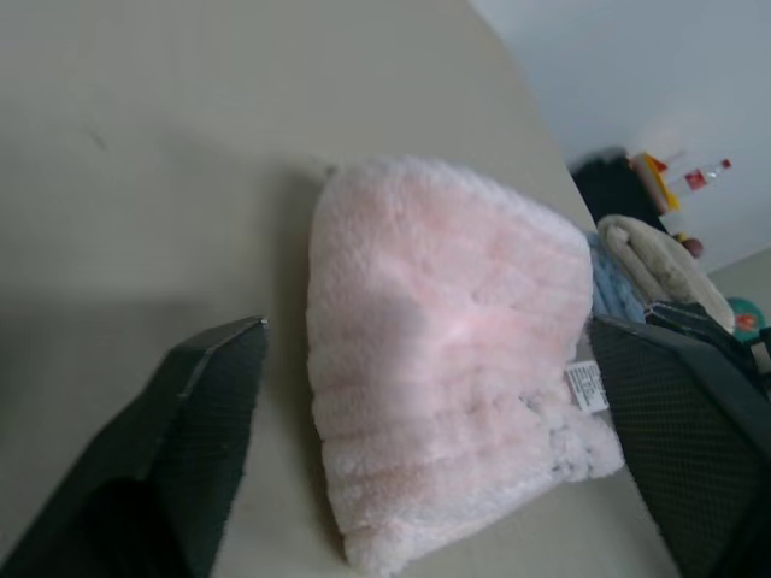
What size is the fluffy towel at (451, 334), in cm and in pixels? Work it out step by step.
True size ≈ 10.7 cm
Edges: (424, 162), (482, 526)
Size in the image = √((482 − 424)² + (526 − 162)²) = 369 px
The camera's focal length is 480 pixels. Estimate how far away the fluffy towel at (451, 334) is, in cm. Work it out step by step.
Depth = focal length × true size / size in the image = 480 × 10.7 / 369 = 13.9 cm
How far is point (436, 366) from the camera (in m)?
0.138
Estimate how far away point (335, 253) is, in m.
0.136
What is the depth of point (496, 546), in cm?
17.9
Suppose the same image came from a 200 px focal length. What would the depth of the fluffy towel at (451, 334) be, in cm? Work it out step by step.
Depth = focal length × true size / size in the image = 200 × 10.7 / 369 = 5.8 cm
